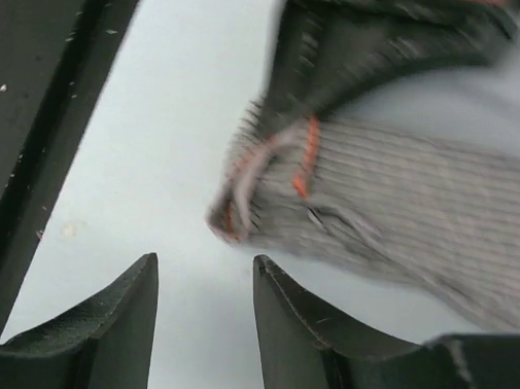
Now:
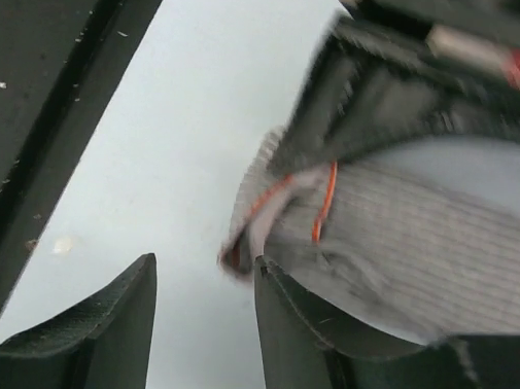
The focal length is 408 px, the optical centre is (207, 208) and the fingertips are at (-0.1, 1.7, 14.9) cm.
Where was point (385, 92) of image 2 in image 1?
[345, 36]
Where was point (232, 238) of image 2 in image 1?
[219, 198]
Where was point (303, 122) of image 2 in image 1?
[277, 83]
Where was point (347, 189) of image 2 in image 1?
[331, 147]
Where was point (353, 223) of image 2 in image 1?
[341, 180]
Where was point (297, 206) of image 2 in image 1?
[280, 163]
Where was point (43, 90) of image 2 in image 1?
[40, 89]
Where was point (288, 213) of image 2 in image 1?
[272, 171]
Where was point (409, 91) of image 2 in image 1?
[365, 29]
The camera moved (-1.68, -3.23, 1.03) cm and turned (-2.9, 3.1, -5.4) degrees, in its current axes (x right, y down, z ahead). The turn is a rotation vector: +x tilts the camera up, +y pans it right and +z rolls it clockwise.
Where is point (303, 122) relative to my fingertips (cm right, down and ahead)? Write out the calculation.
Match in image 1: (277, 83)
Lens distortion: small
Corrected for the turn = (277, 83) rotated by (2.9, -3.1, 5.4) degrees = (268, 67)
Disparity in y = 67 - 122 = -55 px
Pixels from centre = 67 - 208 = -141 px
Depth = (focal length · move down - pixels from centre · move ahead) / disparity = (408 · (-3.23) - (-141) · 1.03) / (-55) = (-1317.84 - (-145.23)) / (-55) = -1172.61 / (-55) = 21.3 cm
Right of the camera = (x - centre x) · depth / focal length = (303 - 207) · 21.3 / 408 = 5.0 cm
Down from the camera = (y - centre y) · depth / focal length = (122 - 208) · 21.3 / 408 = -4.5 cm
Offset = (right, down, depth) - fingertips = (5.0, -4.5, 21.3) - (-0.1, 1.7, 14.9) = (5.1, -6.2, 6.4) cm
Between the fingers? no
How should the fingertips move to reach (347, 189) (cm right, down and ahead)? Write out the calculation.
Match in image 1: (331, 147)
Lens distortion: small
Corrected for the turn = (331, 147) rotated by (2.9, -3.1, 5.4) degrees = (314, 138)
Disparity in y = 138 - 189 = -51 px
Pixels from centre = 138 - 208 = -70 px
Depth = (focal length · move down - pixels from centre · move ahead) / disparity = (408 · (-3.23) - (-70) · 1.03) / (-51) = (-1317.84 - (-72.1)) / (-51) = -1245.74 / (-51) = 24.4 cm
Right of the camera = (x - centre x) · depth / focal length = (347 - 207) · 24.4 / 408 = 8.4 cm
Down from the camera = (y - centre y) · depth / focal length = (189 - 208) · 24.4 / 408 = -1.1 cm
Offset = (right, down, depth) - fingertips = (8.4, -1.1, 24.4) - (-0.1, 1.7, 14.9) = (8.5, -2.8, 9.5) cm
Between the fingers? no
